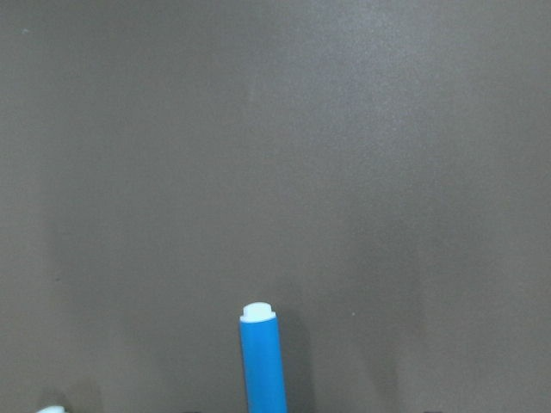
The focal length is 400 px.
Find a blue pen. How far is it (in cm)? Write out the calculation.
Pixel: (263, 365)
Opposite edges: (243, 360), (279, 356)
Size in the image = sqrt((279 - 243)^2 + (360 - 356)^2) = 36 px
Real size: about 1.4 cm
Distance = focal length * real size / size in the image = 400 * 1.4 / 36 = 15.6 cm
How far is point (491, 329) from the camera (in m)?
0.169
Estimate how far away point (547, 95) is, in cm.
18.0
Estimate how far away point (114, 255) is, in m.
0.186
